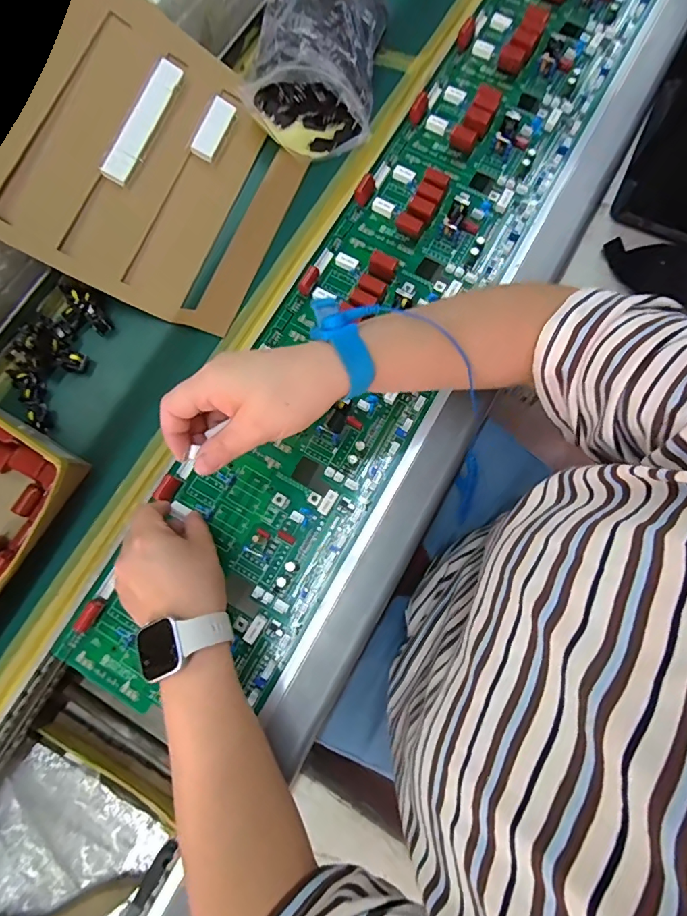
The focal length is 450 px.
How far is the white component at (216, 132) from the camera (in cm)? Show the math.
Edges: (227, 100), (198, 157)
True size ≈ 6.6 cm
Size in pixels = √((227 − 198)² + (157 − 100)²) = 64 px
Depth = focal length × true size / size in pixels = 450 × 6.6 / 64 = 46.4 cm
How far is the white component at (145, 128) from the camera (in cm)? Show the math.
Edges: (174, 64), (110, 180)
True size ≈ 13.3 cm
Size in pixels = √((174 − 110)² + (180 − 64)²) = 132 px
Depth = focal length × true size / size in pixels = 450 × 13.3 / 132 = 45.3 cm
